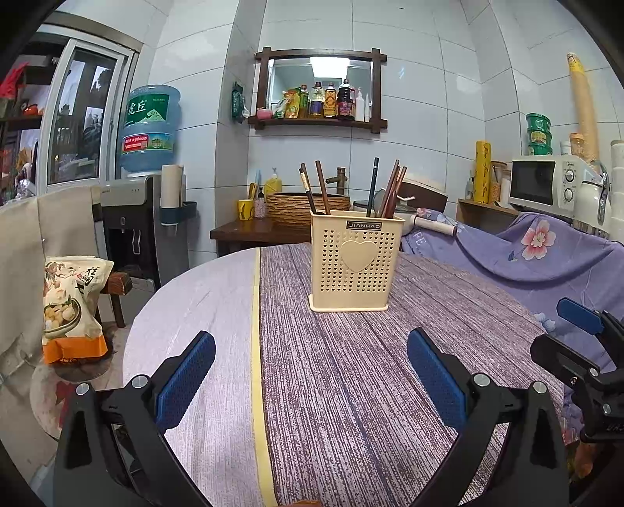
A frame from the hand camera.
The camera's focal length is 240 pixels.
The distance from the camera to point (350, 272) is 36.1 centimetres.
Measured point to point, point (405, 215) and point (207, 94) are 101.9 centimetres apart.
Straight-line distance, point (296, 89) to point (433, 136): 83.1 centimetres.
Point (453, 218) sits 127.7 centimetres from the camera.
